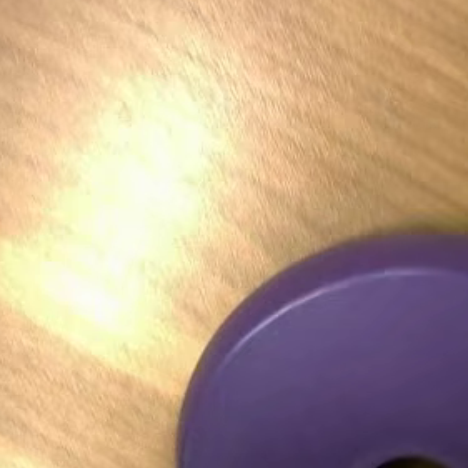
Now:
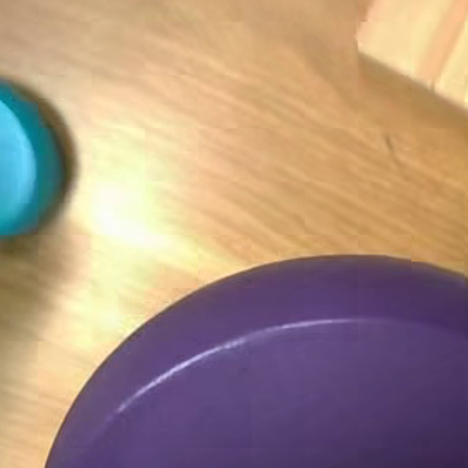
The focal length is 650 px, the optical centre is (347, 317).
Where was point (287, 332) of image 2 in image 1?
moved
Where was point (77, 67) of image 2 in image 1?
out of view
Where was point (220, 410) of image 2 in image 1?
moved
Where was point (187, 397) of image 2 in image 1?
moved
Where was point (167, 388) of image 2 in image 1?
moved
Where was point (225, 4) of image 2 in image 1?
out of view
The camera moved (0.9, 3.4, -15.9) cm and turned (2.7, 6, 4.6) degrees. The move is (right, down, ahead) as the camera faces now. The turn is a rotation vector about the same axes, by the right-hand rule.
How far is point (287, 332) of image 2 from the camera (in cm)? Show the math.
Match in image 1: it moved, so can't triangulate
Depth by eye ≈ 6.6 cm
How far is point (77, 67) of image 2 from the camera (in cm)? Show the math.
Match in image 1: out of view, so can't triangulate
Depth by eye ≈ 25.1 cm
